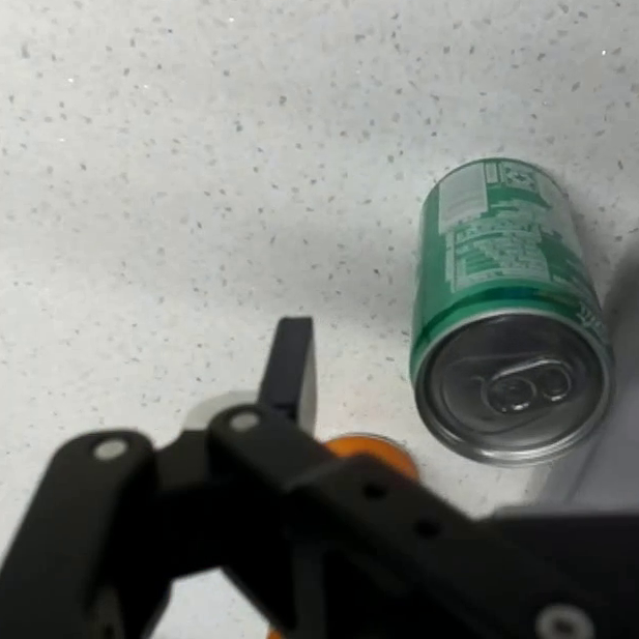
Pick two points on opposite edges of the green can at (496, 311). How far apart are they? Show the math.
Actual size ≈ 5.2 cm
Edges: (413, 311), (602, 311)
Size in the image = 602 − 413 = 189 px
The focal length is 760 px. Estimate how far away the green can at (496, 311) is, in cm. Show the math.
Depth = focal length × actual size / size in the image = 760 × 5.2 / 189 = 20.9 cm
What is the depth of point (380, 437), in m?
0.354
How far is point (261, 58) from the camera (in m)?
0.269
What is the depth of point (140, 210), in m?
0.304
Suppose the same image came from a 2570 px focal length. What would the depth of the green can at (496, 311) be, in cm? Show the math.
Depth = focal length × actual size / size in the image = 2570 × 5.2 / 189 = 70.7 cm
